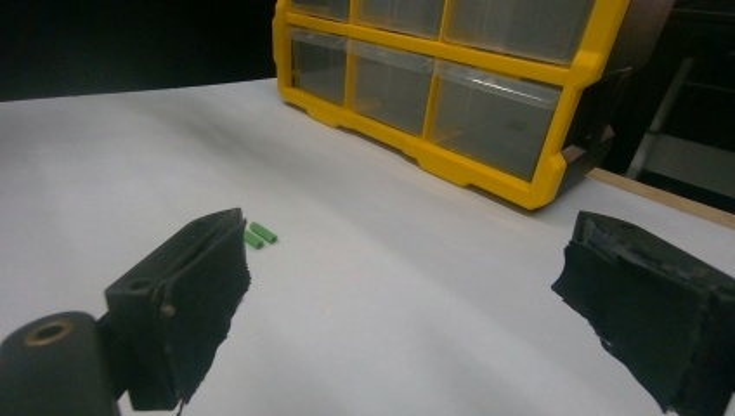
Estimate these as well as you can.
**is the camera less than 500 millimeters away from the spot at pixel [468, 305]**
yes

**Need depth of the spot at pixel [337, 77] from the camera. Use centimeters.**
I'd estimate 45.4 centimeters.

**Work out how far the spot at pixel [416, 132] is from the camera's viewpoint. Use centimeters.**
It's roughly 39.4 centimeters from the lens.

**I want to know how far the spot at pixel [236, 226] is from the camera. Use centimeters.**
That's 8.0 centimeters.

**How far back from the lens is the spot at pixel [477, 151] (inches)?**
The spot at pixel [477, 151] sits about 13.8 inches away.

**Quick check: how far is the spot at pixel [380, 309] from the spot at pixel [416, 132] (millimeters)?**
Roughly 228 millimeters.

